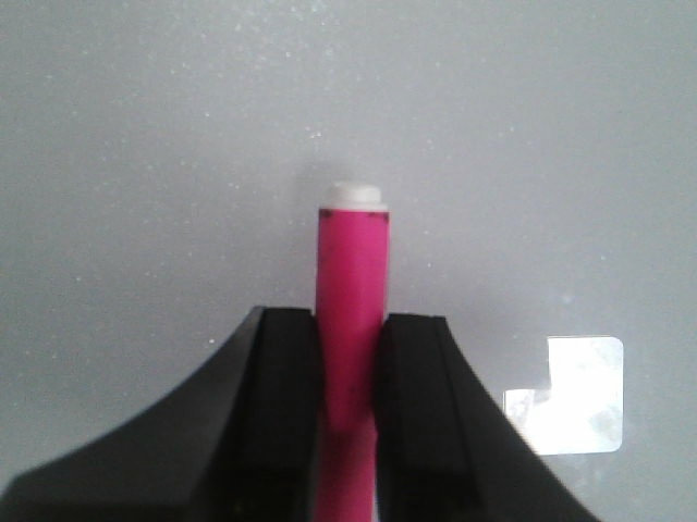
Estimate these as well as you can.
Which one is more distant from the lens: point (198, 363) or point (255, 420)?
Point (198, 363).

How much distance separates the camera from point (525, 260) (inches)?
5.6in.

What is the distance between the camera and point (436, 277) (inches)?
5.6in.

